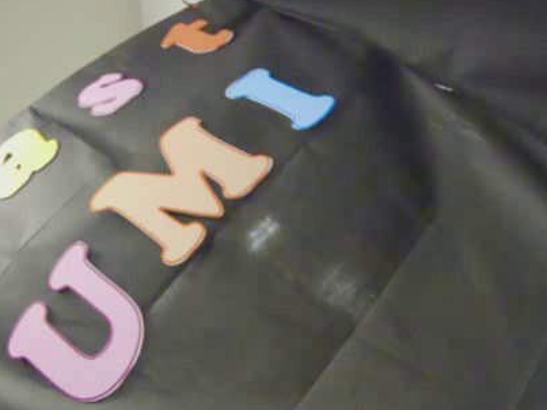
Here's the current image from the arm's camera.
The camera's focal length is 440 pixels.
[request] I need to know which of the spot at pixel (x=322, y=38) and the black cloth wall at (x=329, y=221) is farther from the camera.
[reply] spot at pixel (x=322, y=38)
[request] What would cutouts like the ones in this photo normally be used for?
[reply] Spelling out words or decorating
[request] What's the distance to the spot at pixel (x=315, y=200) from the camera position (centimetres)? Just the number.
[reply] 91.2
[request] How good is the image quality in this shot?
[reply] The picture is rather soft and low in detail, with dim, uneven lighting.
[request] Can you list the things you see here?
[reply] Colourful letter cutouts, black sheet, pale wall
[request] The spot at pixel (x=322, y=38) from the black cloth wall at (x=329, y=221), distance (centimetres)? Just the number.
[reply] 79.1
